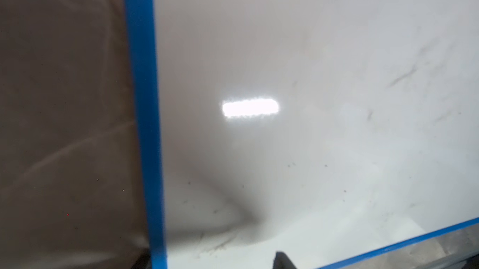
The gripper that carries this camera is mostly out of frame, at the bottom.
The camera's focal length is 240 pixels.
### What lateral offset separates the whiteboard located at (344, 57) from the gripper's fingertips, in centimeters?
right by 3.6

### depth of the whiteboard located at (344, 57)
Answer in centimeters. Just the number.
6.6

